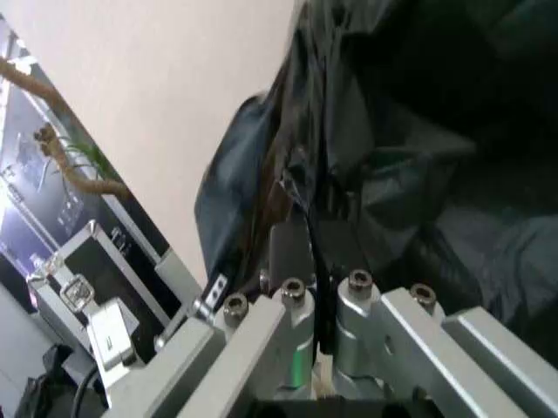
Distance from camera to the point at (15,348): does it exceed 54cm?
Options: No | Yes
Yes
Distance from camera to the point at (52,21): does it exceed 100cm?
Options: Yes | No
No
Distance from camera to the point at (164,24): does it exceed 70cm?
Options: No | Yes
No
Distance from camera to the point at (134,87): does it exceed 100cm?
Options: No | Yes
No
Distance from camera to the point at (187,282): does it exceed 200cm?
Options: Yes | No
No
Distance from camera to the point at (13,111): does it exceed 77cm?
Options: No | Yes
Yes
